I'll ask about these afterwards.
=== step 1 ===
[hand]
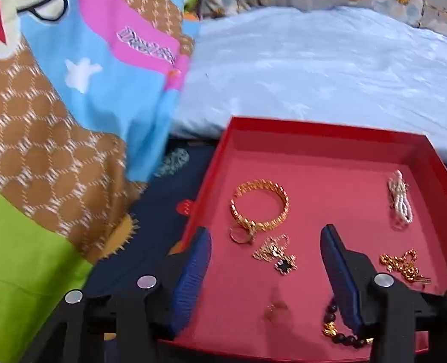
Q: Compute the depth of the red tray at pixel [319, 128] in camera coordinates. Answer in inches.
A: 10.7 in
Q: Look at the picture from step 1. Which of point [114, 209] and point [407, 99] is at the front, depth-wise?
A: point [114, 209]
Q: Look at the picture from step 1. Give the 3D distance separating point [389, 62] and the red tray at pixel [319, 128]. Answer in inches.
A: 15.6 in
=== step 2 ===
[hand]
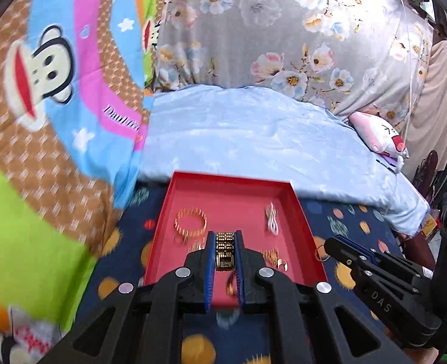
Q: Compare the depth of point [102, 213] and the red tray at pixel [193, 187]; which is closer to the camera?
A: point [102, 213]
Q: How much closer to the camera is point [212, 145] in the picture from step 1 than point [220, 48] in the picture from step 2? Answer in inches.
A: 19.7 in
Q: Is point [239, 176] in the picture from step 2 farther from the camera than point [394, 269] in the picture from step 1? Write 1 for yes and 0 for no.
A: 1
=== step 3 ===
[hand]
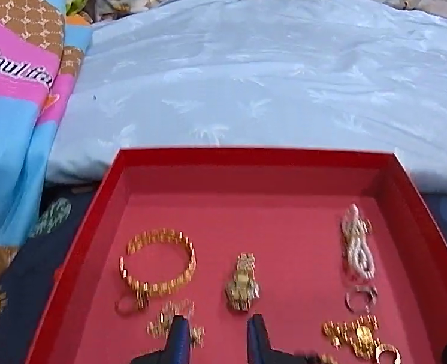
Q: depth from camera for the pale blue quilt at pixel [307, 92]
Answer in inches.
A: 17.3 in
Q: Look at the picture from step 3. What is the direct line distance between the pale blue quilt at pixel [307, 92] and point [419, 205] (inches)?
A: 9.3 in
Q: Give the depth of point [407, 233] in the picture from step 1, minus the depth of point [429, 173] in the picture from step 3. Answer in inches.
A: -4.2 in
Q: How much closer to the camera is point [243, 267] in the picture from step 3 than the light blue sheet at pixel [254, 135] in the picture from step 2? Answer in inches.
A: 13.0 in
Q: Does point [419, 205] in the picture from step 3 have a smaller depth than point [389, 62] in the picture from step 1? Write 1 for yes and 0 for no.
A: 1
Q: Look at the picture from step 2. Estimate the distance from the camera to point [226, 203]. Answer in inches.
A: 14.6 in
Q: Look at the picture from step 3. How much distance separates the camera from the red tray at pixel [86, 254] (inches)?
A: 9.0 in
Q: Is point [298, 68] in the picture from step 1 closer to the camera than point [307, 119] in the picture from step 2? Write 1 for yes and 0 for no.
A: 1
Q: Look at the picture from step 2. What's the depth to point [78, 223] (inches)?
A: 8.7 in
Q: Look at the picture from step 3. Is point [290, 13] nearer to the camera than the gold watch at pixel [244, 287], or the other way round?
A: the gold watch at pixel [244, 287]
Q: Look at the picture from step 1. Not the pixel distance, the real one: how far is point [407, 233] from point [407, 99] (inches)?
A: 10.2 in
